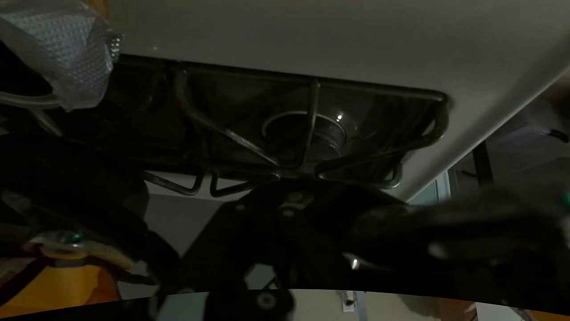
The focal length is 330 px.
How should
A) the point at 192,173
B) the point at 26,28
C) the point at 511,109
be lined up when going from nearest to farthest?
the point at 26,28, the point at 511,109, the point at 192,173

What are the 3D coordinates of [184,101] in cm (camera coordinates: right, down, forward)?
(-7.7, -4.5, 24.4)

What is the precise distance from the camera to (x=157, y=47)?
0.769 ft

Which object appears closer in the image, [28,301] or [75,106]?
[75,106]

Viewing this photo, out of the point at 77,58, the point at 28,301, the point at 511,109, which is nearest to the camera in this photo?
the point at 77,58

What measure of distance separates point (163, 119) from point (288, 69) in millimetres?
144

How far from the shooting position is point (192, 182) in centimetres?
42.2

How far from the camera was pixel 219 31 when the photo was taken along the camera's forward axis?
0.711 ft

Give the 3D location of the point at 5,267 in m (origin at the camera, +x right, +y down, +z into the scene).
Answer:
(-0.196, 0.074, 0.228)

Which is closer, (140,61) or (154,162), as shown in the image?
(140,61)

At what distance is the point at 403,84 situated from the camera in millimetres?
243

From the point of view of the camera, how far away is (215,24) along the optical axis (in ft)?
0.692

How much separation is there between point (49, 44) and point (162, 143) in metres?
0.205

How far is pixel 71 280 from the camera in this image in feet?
0.797

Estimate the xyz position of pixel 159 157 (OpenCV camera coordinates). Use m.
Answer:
(-0.136, -0.004, 0.349)

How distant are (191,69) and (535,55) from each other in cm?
23.2

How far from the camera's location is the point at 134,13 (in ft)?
0.687

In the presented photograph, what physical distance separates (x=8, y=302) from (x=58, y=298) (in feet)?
0.101

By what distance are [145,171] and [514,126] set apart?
4.802 ft

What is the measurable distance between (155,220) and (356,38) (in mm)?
429

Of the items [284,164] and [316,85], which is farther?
[284,164]

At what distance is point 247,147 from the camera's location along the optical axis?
0.944 ft

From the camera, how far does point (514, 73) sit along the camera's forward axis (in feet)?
0.725
